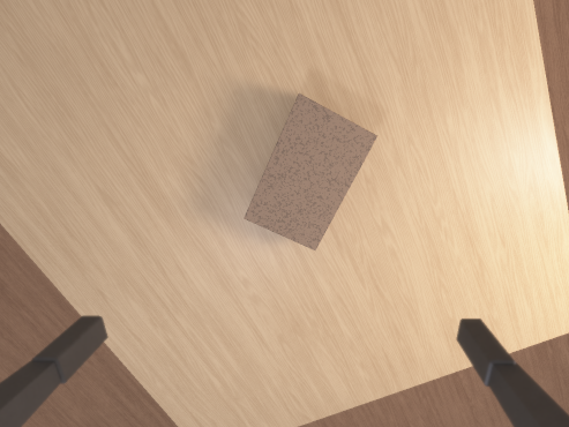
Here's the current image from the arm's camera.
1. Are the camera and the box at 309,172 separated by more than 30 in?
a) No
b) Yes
a
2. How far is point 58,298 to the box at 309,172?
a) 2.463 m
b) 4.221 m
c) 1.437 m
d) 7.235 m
c
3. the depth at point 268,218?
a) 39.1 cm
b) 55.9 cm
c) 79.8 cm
a
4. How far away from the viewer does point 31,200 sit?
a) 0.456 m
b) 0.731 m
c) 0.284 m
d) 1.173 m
a
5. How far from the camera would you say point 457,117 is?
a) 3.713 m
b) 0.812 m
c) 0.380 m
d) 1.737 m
c
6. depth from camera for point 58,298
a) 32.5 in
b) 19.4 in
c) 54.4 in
c
